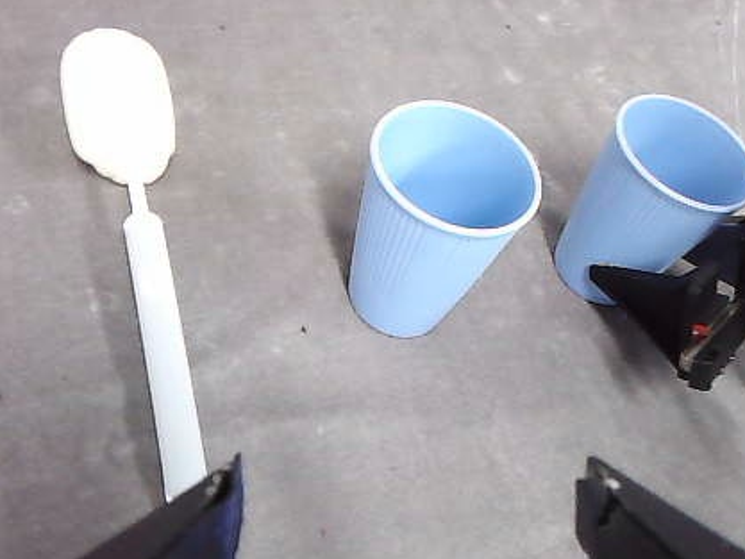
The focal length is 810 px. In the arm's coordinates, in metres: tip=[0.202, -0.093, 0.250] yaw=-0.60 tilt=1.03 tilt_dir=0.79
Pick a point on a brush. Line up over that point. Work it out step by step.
Brush: pixel (158, 325)
Going straight down, the gripper lands: below the picture
Offset right in the picture ≈ -0.063 m
Offset up in the picture ≈ 0.181 m
Picture right, in the arm's axes = (cos(yaw), sin(yaw)) = (cos(-0.60), sin(-0.60)) = (0.825, -0.565)
Picture up, in the arm's axes = (-sin(yaw), cos(yaw)) = (0.565, 0.825)
Move = offset right × picture right + offset up × picture up = -0.063 × (0.825, -0.565) + 0.181 × (0.565, 0.825) = (0.050, 0.185) m
Goal = tip + move = (0.202, -0.093) + (0.050, 0.185) = (0.252, 0.092) m
Distance to move = √(0.050² + 0.185²) = 0.192 m
Lined up to begin with (within 0.02 m)? 0.192 ≥ 0.02, so no
